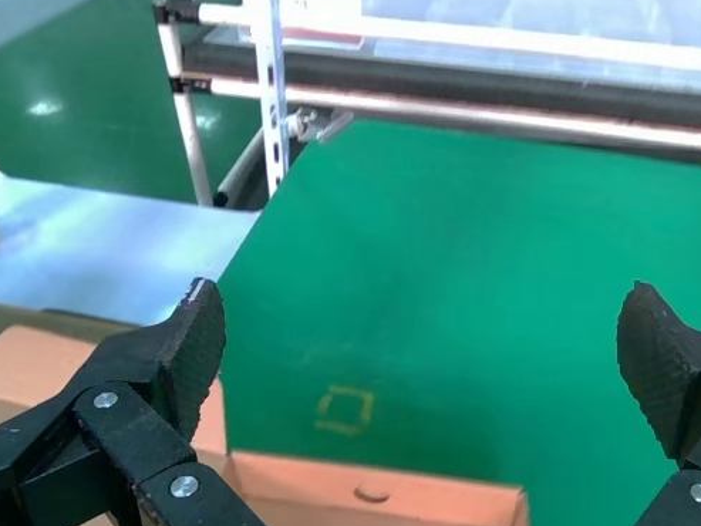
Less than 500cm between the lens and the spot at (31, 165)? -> yes
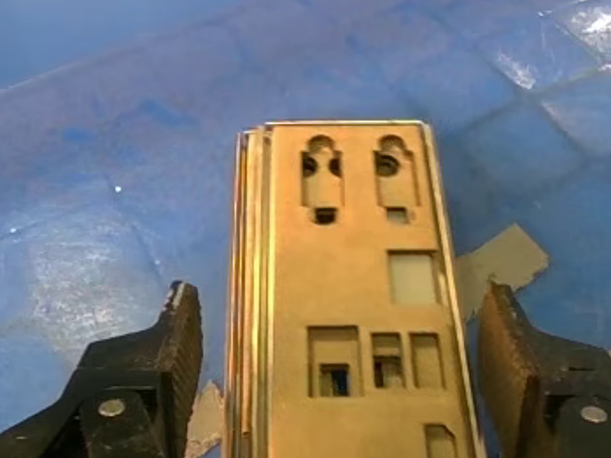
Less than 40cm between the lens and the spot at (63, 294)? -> yes
